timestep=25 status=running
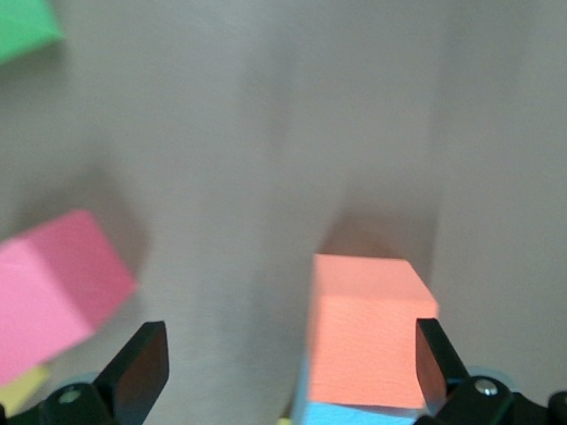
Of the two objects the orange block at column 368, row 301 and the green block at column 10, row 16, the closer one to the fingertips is the orange block.
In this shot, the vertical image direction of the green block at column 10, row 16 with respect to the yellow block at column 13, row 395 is up.
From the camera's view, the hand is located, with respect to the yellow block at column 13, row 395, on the right.
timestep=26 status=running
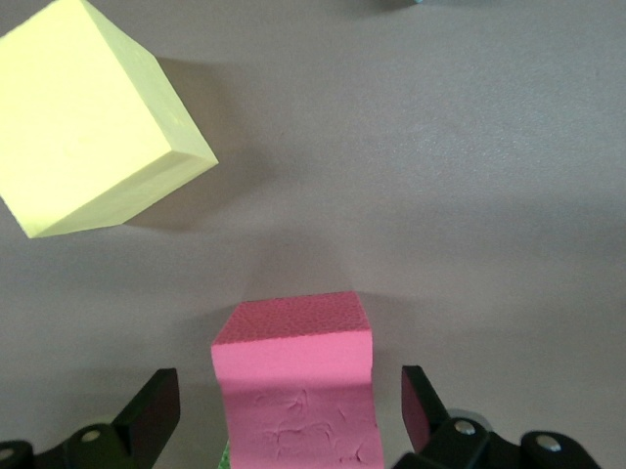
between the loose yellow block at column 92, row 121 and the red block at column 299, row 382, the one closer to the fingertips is the red block.
